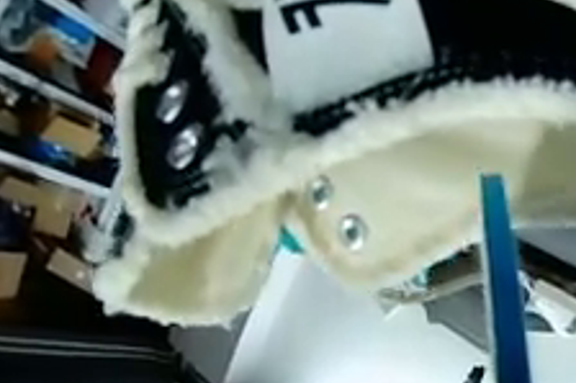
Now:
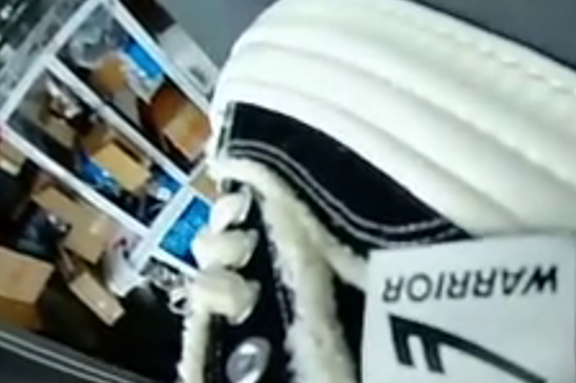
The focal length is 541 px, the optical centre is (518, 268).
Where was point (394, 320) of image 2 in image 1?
[283, 9]
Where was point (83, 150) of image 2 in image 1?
[31, 131]
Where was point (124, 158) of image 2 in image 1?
[73, 127]
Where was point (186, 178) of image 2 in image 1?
hidden
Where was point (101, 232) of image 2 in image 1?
[65, 206]
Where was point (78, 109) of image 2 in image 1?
[18, 94]
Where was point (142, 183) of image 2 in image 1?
[95, 147]
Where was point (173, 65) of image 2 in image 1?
[102, 25]
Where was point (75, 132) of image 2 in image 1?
[20, 117]
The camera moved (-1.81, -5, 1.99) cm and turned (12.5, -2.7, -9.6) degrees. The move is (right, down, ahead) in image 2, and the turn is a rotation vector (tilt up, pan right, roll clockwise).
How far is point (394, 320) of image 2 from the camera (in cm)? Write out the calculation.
In image 1: (283, 9)
Lens distortion: too large to triangulate
Depth by eye ≈ 9.2 cm
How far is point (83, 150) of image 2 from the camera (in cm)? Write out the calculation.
In image 1: (31, 131)
Lens distortion: too large to triangulate
Depth by eye ≈ 187.1 cm
